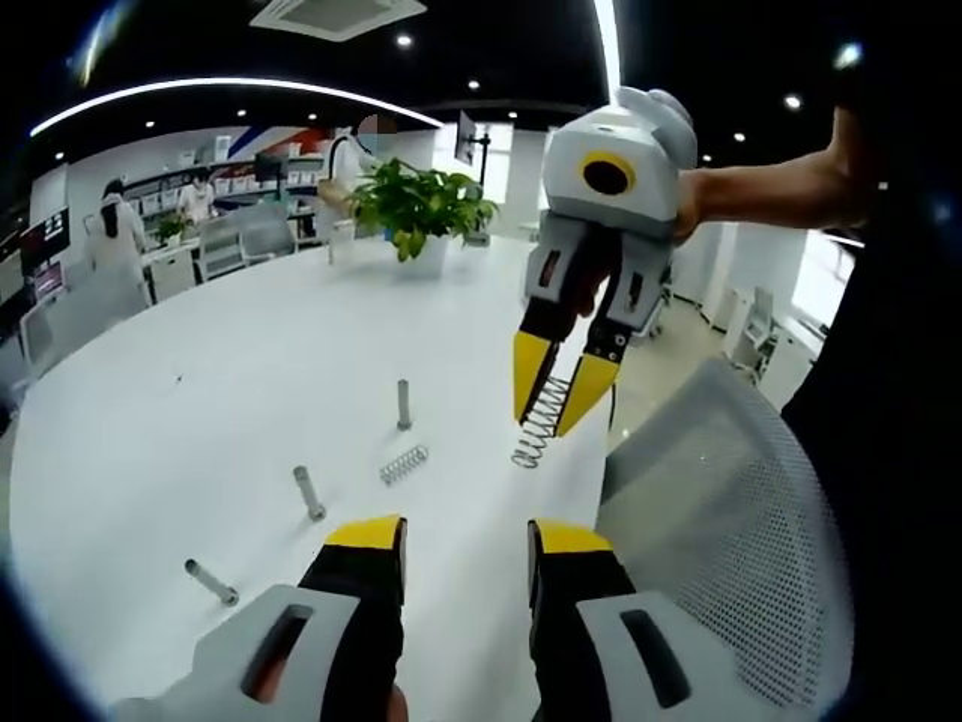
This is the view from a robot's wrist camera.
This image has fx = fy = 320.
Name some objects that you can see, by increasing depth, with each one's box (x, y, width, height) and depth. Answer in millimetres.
metal bolt: [293, 466, 33, 54]; 221 mm
metal bolt: [397, 379, 16, 53]; 337 mm
green potted plant: [349, 158, 149, 116]; 696 mm
black monitor: [454, 111, 22, 54]; 1700 mm
gray office chair: [233, 202, 63, 63]; 1771 mm
gray office chair: [198, 212, 47, 71]; 2004 mm
white cabinet: [723, 292, 35, 74]; 2405 mm

